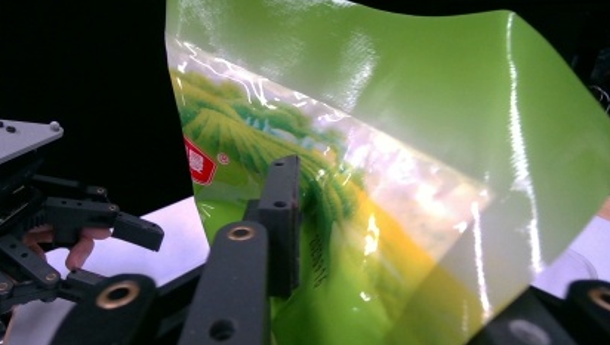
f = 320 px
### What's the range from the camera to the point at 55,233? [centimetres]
Roughly 26.1 cm.

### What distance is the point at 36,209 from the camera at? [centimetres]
I'd estimate 23.4 cm.

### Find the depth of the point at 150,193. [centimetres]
Approximately 103.3 cm.

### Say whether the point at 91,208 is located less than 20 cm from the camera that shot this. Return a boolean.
False

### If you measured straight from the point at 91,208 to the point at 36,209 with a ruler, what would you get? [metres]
Looks like 0.035 m.

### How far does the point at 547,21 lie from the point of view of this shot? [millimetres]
Maybe 1051 mm.

